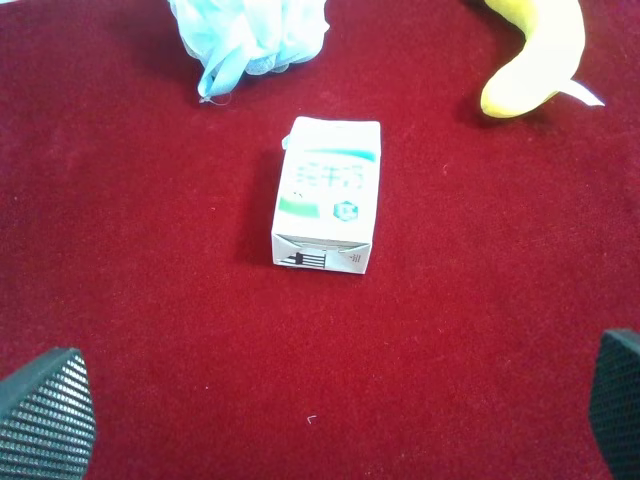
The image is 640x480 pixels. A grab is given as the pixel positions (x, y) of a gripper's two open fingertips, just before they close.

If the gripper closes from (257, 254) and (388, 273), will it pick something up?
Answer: No

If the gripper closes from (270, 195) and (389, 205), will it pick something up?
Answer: Yes

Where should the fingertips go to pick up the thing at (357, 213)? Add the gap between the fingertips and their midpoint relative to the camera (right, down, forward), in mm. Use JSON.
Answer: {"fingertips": [[268, 195], [391, 205]], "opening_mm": 87, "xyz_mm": [4, -29, 429]}

